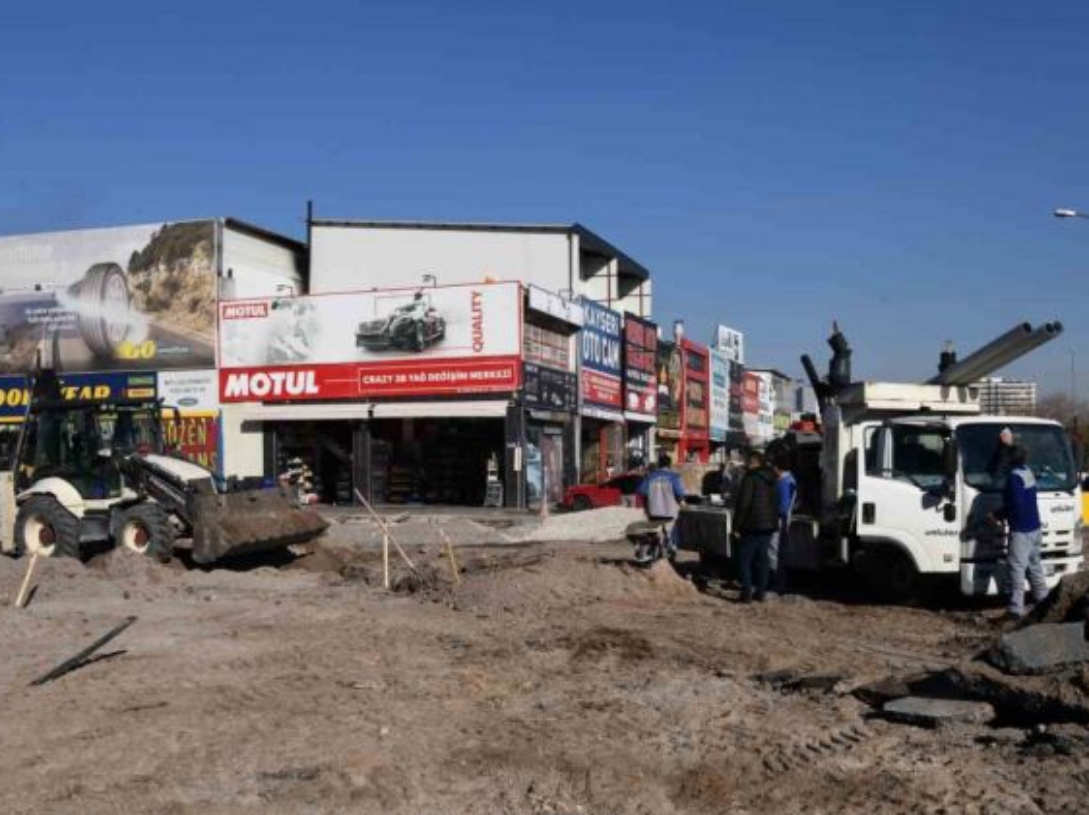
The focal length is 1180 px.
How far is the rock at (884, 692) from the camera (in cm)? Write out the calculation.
Edge pixels: (858, 700), (907, 681)
Actual size ≈ 34.4 cm
Size in the image = √((907 − 858)² + (700 − 681)²) = 53 px
Distance from the camera = focal length × actual size / size in the image = 1180 × 34.4 / 53 = 765.9 cm
